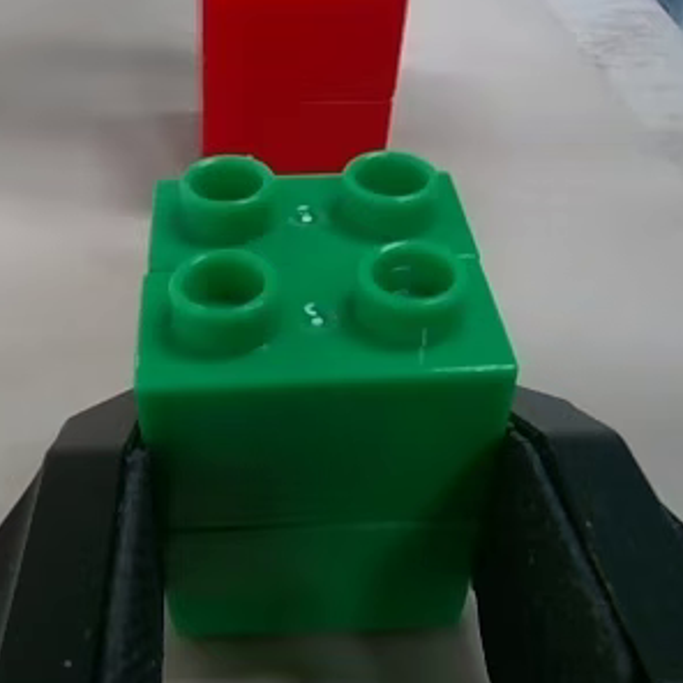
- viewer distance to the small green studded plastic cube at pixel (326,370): 7.9cm.
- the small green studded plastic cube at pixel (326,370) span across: 3.3cm.
